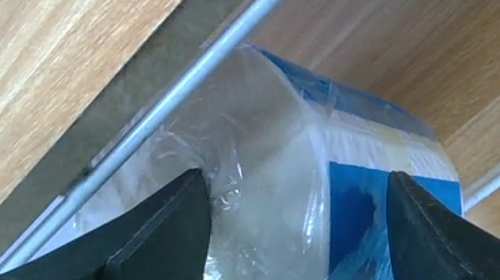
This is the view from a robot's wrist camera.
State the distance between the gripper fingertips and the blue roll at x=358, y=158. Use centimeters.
about 2.0 cm
